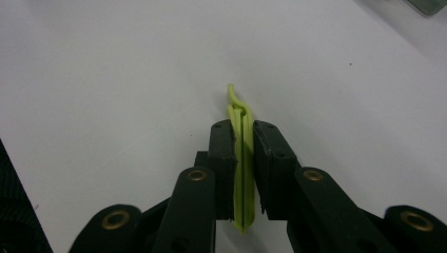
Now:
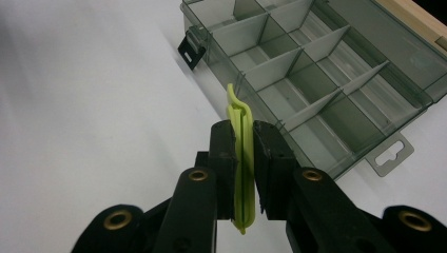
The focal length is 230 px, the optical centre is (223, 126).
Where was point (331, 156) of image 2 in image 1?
out of view
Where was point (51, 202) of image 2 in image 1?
[116, 54]
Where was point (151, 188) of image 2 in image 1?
[232, 30]
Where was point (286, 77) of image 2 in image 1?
out of view
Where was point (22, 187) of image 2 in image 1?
[79, 41]
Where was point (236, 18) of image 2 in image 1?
out of view
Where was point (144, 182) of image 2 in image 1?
[222, 25]
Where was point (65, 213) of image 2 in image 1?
[136, 63]
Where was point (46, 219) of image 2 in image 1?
[116, 71]
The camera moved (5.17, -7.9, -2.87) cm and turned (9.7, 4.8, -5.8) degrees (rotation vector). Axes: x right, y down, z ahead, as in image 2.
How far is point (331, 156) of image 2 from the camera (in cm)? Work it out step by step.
In image 1: out of view, so can't triangulate
Estimated depth ~ 19.7 cm
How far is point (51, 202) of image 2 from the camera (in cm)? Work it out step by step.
In image 1: (116, 54)
Lens distortion: small
Without the rotation = (116, 54) rotated by (-9.7, -4.8, 5.8) degrees = (103, 82)
Shift in y = 82 - 202 = -120 px
Pixels from centre = 82 - 126 = -44 px
Depth = (focal length * move down - pixels from centre * move ahead) / shift = (230 * (-7.9) - (-44) * (-2.87)) / (-120) = (-1817 - 126.28) / (-120) = -1943.28 / (-120) = 16.2 cm
